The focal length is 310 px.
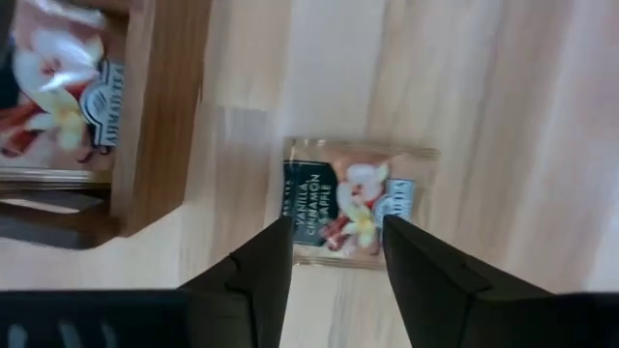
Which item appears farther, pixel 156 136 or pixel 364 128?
pixel 364 128

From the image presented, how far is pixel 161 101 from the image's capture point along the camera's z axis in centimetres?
12.4

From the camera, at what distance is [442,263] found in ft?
0.230

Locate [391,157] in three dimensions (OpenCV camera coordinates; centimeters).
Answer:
(4.0, -1.0, 15.7)

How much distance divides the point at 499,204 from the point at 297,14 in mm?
138

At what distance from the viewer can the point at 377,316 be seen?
171 mm

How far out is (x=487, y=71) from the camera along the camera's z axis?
14.9cm

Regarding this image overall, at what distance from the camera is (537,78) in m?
0.149

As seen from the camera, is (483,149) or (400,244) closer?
(400,244)

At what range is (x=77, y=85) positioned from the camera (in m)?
0.113

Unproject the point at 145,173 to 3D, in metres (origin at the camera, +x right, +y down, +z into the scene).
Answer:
(-0.066, -0.002, 0.124)

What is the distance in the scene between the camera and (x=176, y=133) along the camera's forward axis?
142 mm

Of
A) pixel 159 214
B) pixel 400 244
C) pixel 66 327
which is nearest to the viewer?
pixel 66 327

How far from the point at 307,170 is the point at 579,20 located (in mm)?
146

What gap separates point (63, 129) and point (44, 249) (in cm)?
9.9

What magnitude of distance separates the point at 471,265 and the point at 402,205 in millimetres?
93

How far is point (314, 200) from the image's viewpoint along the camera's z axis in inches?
6.36

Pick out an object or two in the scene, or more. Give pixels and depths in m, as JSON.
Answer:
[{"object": "wooden tray", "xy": [161, 115], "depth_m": 0.127}, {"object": "tea sachet", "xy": [353, 197], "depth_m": 0.161}]
